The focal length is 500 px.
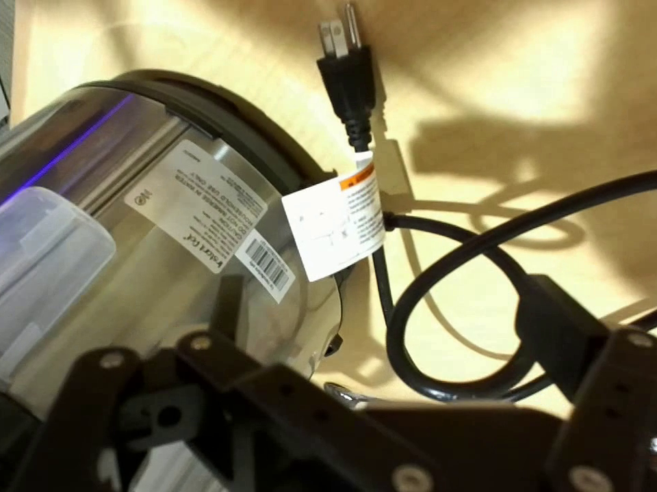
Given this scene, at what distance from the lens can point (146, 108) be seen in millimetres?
279

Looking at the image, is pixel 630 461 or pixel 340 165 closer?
pixel 630 461

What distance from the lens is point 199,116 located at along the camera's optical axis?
28.2 cm

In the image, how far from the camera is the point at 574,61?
8.60 inches

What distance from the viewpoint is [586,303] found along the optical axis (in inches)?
12.28

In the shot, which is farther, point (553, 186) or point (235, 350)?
point (553, 186)

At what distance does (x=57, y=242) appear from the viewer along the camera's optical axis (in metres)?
0.211

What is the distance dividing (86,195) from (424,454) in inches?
8.40

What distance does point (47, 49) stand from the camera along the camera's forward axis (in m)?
0.379

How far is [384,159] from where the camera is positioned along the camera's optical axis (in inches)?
11.84

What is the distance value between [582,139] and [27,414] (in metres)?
0.264

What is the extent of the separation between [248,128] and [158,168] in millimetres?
72

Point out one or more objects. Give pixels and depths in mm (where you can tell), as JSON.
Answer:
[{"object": "tag", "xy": [334, 226], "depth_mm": 252}, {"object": "plug", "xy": [349, 85], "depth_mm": 249}, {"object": "black cable", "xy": [486, 241]}, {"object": "cooker pot", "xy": [152, 290], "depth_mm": 231}]

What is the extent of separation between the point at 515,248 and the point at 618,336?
18.6 cm

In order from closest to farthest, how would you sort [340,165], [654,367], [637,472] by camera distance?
[637,472]
[654,367]
[340,165]

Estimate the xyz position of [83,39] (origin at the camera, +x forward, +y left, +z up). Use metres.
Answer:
(0.351, 0.177, 0.150)

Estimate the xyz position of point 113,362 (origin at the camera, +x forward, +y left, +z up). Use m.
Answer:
(0.102, 0.045, -0.024)

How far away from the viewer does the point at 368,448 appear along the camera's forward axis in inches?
2.99
